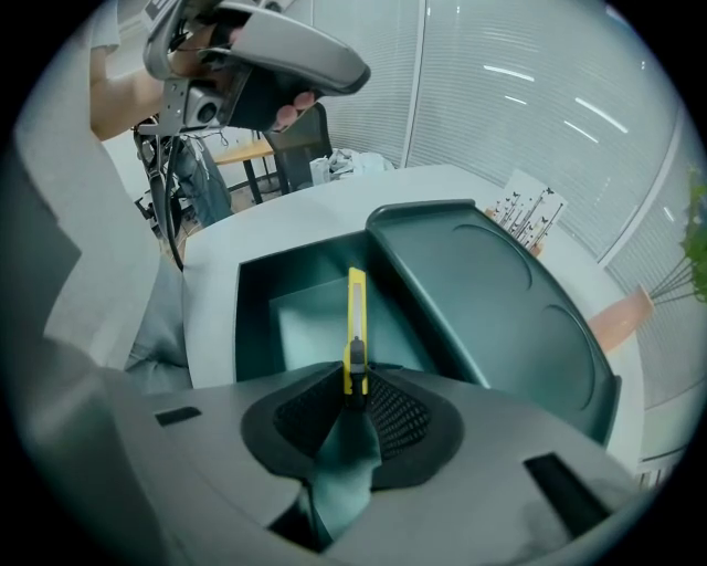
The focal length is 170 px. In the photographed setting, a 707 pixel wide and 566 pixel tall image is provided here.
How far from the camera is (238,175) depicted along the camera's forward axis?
2411 millimetres

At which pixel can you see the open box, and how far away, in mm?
(251,290), 130 mm

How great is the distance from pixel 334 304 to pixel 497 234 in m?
0.184

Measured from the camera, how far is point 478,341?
75 millimetres

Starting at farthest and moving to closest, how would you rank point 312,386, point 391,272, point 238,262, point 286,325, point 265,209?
point 265,209
point 238,262
point 286,325
point 391,272
point 312,386

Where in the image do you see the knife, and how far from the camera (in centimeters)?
[356,315], 12.8 centimeters

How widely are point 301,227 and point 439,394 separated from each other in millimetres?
267

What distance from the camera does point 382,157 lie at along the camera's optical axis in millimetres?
881

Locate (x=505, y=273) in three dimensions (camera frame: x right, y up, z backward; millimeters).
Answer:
(122, 5, -106)

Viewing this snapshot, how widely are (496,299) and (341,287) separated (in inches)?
5.30

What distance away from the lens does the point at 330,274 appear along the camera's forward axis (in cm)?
16.9

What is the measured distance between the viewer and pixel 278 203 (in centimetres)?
30.7

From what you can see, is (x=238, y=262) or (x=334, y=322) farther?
(x=238, y=262)

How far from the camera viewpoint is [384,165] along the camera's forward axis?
851 mm

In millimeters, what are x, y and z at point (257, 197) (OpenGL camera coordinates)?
(-990, 857, -1485)

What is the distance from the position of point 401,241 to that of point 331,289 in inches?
3.35

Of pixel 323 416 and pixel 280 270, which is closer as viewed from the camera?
pixel 323 416

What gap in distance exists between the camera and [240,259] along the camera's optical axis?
20.9cm

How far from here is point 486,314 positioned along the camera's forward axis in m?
0.085
